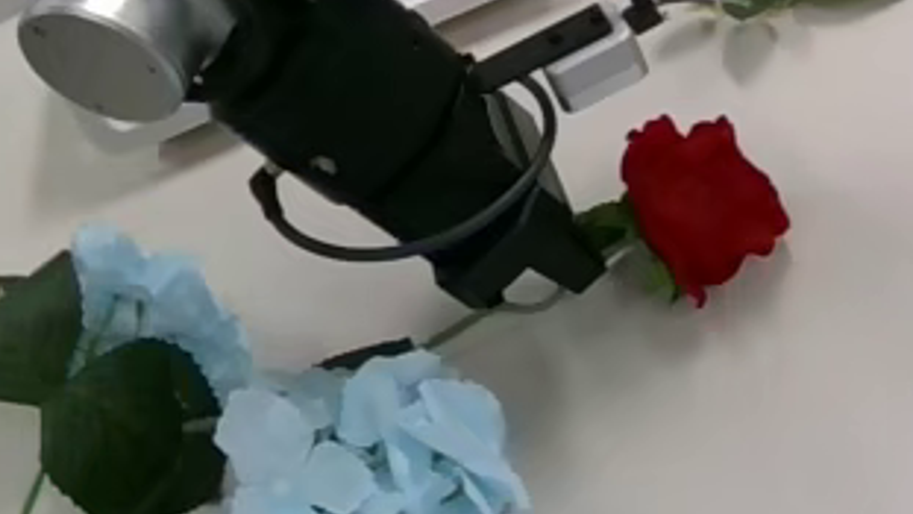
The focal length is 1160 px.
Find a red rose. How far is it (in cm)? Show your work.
Location: (700, 204)
Edge pixels: (646, 123), (742, 260)
Size in pixels = sqrt((742 - 646)^2 + (260 - 123)^2) = 167 px
Actual size ≈ 7.6 cm
Distance from the camera = focal length * actual size / size in pixels = 1160 * 7.6 / 167 = 52.8 cm
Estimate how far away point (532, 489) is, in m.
0.495
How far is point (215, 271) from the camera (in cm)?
69.0
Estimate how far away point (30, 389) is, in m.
0.581
